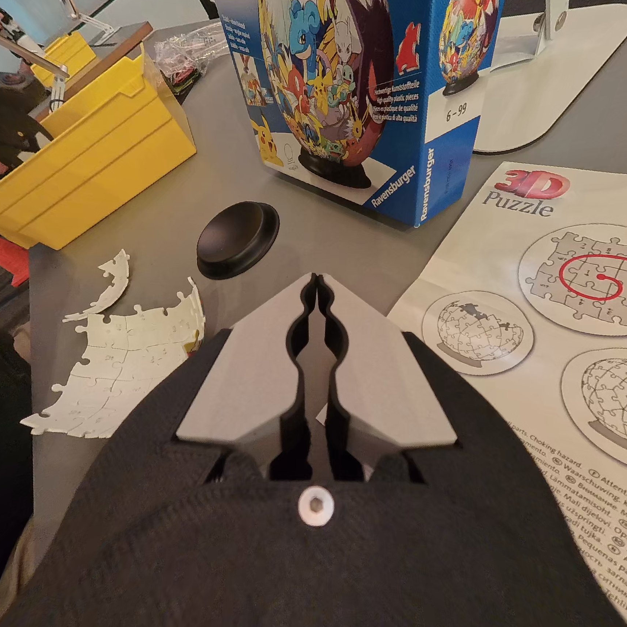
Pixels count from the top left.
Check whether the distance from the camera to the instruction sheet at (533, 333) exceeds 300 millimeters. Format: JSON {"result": false}
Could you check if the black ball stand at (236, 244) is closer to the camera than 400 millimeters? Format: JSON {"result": true}
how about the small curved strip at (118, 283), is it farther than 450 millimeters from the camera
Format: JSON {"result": false}
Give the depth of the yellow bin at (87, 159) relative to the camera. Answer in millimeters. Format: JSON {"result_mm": 370}
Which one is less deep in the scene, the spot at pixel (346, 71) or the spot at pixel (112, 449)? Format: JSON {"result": "spot at pixel (112, 449)"}
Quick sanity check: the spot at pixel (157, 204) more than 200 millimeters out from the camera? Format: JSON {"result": true}
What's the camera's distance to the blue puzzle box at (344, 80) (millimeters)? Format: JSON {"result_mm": 161}
